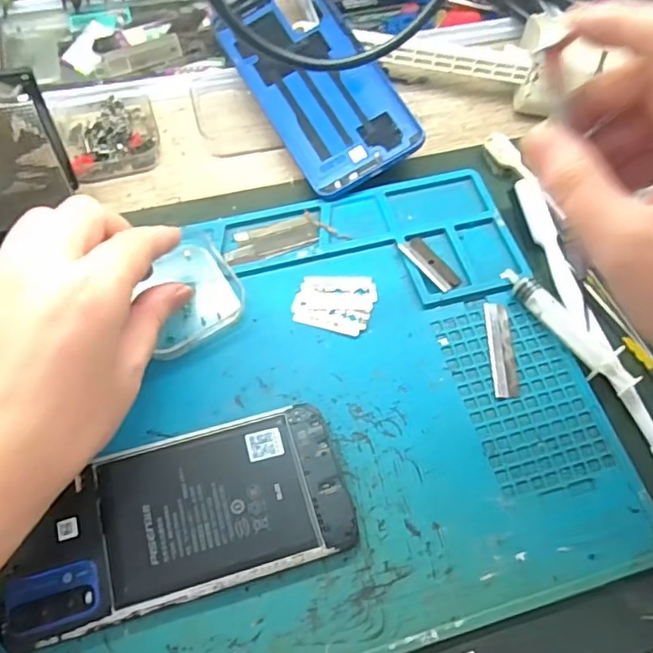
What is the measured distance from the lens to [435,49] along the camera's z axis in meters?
0.388

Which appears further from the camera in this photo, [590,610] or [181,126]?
[181,126]

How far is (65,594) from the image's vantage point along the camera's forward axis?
235 mm

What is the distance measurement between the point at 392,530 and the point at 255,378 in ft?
0.339

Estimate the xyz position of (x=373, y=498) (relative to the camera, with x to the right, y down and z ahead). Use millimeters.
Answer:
(23, 84, 273)

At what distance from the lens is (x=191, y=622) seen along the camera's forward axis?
0.243 m

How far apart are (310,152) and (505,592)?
0.271 m

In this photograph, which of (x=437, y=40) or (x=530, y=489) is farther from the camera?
(x=437, y=40)

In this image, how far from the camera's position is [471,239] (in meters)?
0.351

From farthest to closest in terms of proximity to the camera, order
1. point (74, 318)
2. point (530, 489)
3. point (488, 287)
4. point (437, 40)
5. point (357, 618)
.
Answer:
point (437, 40)
point (488, 287)
point (530, 489)
point (357, 618)
point (74, 318)

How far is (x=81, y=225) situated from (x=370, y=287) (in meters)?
0.157

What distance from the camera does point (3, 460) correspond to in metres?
0.192

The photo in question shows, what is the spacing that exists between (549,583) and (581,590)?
1.5 centimetres

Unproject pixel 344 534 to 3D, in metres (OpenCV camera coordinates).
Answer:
(0.008, 0.095, 0.256)

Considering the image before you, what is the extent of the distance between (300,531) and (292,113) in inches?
10.19

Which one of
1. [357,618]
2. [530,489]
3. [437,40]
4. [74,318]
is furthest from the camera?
[437,40]

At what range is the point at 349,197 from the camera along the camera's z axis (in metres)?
0.357

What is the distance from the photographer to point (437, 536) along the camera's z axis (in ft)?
0.875

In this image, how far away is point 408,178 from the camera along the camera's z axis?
369mm

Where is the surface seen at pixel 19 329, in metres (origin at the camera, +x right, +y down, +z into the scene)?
(-0.113, 0.001, 0.207)

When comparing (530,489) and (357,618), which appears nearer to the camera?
(357,618)

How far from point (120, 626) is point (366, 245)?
235mm

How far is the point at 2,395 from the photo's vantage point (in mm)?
200
